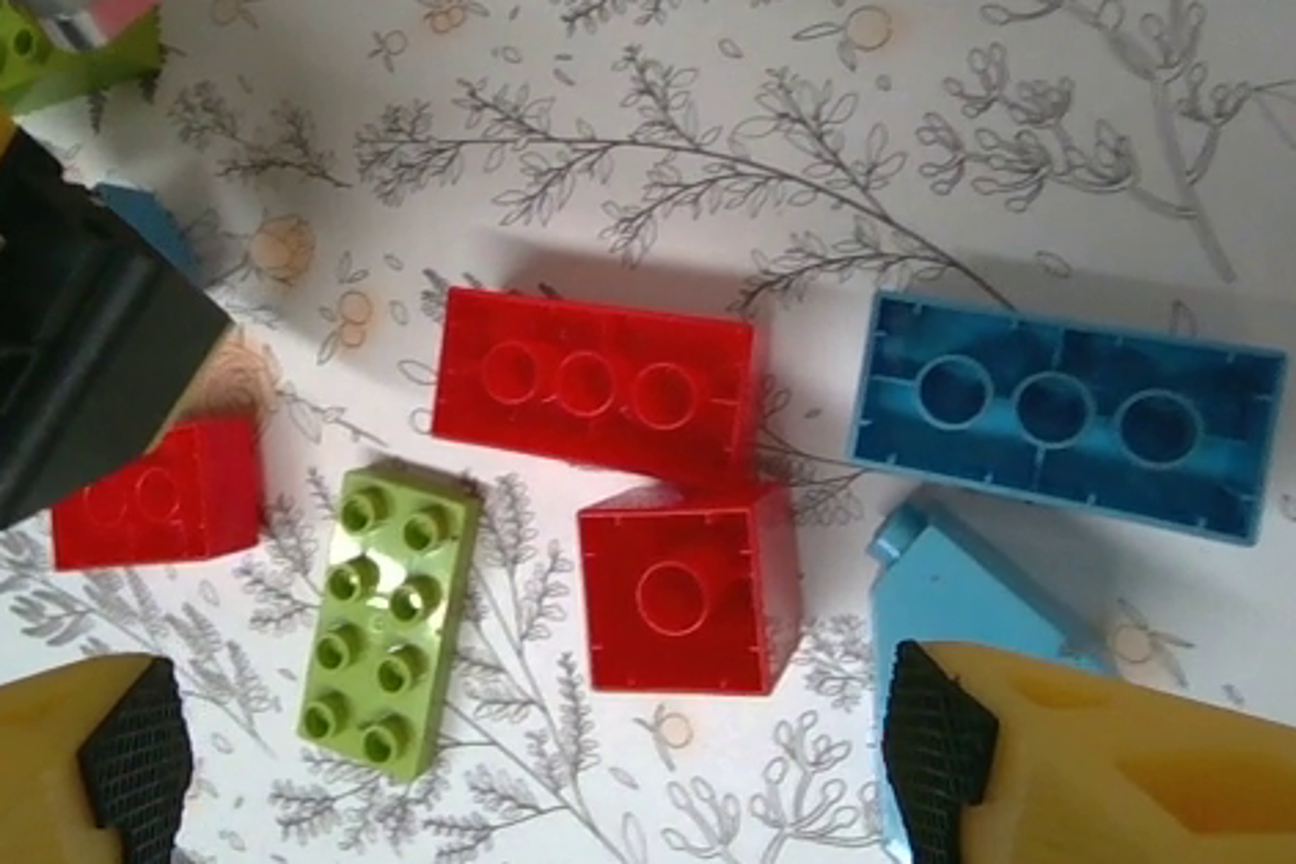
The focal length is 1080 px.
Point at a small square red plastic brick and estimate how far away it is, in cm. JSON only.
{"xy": [681, 581], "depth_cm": 18.5}
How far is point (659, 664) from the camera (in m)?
0.184
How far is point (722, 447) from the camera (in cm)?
20.1
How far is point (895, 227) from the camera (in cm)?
21.3
